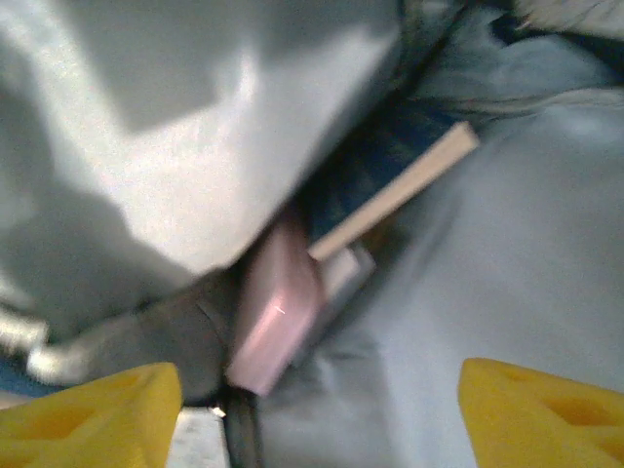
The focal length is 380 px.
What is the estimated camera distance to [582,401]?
7.1 centimetres

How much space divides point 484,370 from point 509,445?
0.015 m

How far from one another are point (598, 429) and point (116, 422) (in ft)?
0.262

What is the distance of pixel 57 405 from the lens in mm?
71

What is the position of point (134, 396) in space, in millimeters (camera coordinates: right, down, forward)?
(-35, 32, 73)

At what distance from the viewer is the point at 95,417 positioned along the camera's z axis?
0.067 metres

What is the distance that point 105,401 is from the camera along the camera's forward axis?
0.071 m

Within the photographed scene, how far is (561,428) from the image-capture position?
0.060m

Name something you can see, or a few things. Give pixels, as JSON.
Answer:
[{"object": "pink pencil case", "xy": [277, 313]}]

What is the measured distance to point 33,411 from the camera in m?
0.068

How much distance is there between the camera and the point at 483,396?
0.082 metres

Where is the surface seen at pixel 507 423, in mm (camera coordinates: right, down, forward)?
(37, 36, 72)

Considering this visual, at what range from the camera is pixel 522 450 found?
6.8 centimetres
